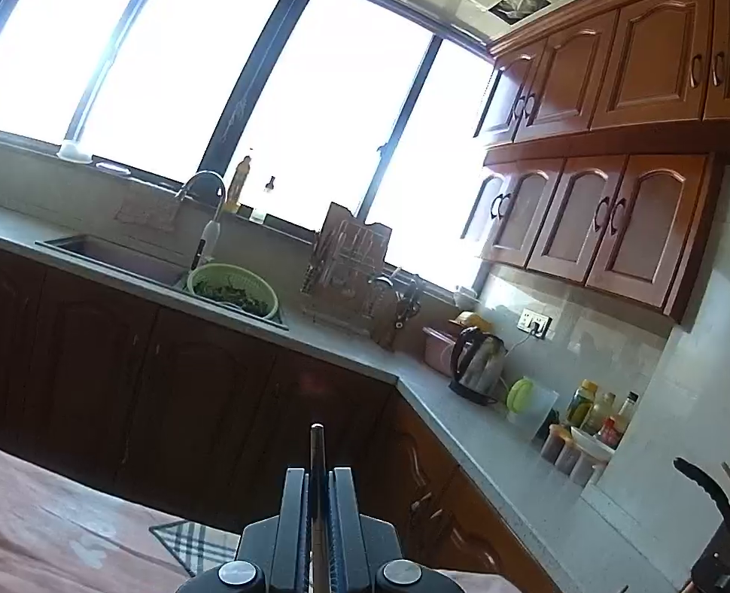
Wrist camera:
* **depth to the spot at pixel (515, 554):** 65.4 cm
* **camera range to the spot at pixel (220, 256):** 160.4 cm
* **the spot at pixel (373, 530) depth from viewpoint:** 8.9 cm
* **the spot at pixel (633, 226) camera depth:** 107.4 cm
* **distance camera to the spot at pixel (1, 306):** 96.3 cm
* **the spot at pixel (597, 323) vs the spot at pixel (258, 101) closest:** the spot at pixel (597, 323)
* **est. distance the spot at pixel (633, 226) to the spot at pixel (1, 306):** 165.9 cm
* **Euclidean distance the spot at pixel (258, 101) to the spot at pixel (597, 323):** 149.7 cm
